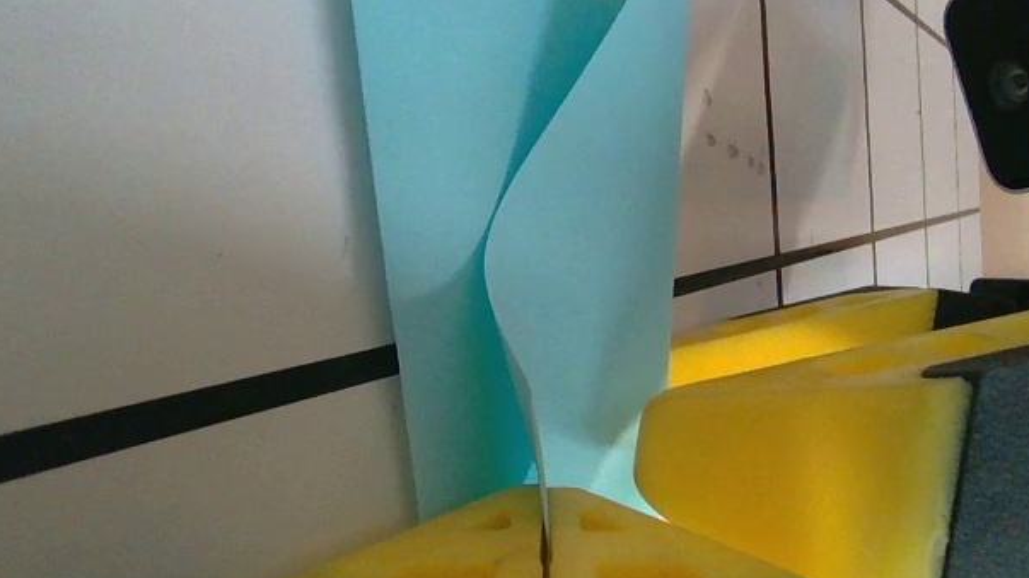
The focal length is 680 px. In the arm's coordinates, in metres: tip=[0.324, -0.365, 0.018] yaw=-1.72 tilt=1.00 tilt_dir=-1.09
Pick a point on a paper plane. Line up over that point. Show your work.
Paper plane: at (570, 236)
Where the gripper would land: (492, 506)
Error right in the picture ≈ 0.008 m
Error up in the picture ≈ 0.040 m
Picture right, in the arm's axes = (cos(yaw), sin(yaw)) = (cos(-1.72), sin(-1.72)) = (-0.149, -0.989)
Picture up, in the arm's axes = (-sin(yaw), cos(yaw)) = (0.989, -0.149)
Move = error right · picture right + error up · picture up = 0.008 · (-0.149, -0.989) + 0.040 · (0.989, -0.149) = (0.038, -0.014) m
Target = tip + move = (0.324, -0.365) + (0.038, -0.014) = (0.362, -0.379) m
Distance to move = √(0.038² + (-0.014)²) = 0.040 m
Lined up before moving (within 0.02 m)? 0.040 ≥ 0.02, so no
